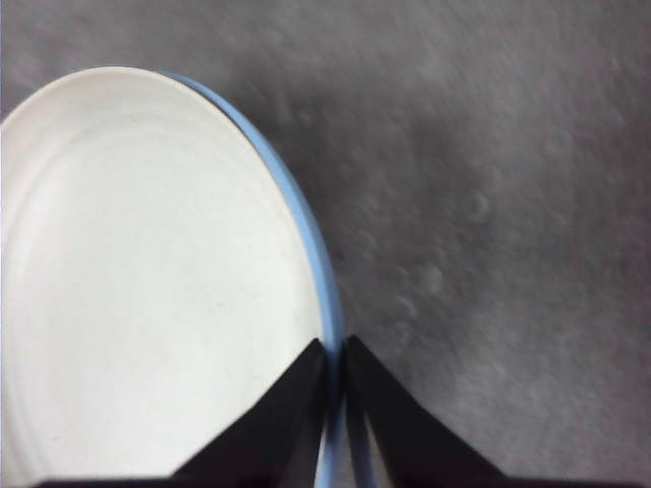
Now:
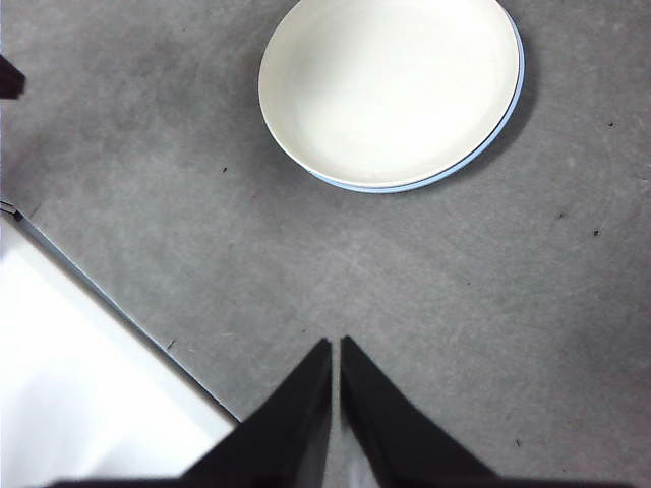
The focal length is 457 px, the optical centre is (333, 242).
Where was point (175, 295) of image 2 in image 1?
out of view
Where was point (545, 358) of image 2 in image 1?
out of view
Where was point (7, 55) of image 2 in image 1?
out of view
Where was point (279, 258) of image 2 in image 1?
out of view
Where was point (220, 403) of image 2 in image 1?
out of view
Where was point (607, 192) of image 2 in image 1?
hidden
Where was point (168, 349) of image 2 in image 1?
out of view
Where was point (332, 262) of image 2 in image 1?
out of view
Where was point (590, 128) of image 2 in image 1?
hidden
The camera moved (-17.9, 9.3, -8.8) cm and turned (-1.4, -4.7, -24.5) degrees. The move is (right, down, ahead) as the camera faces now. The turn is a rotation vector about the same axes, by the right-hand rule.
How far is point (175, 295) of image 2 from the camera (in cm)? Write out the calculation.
Same point in image 1: out of view, so can't triangulate
Depth ~ 39.0 cm
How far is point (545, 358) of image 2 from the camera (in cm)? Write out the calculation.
Same point in image 1: out of view, so can't triangulate
Depth ~ 29.9 cm
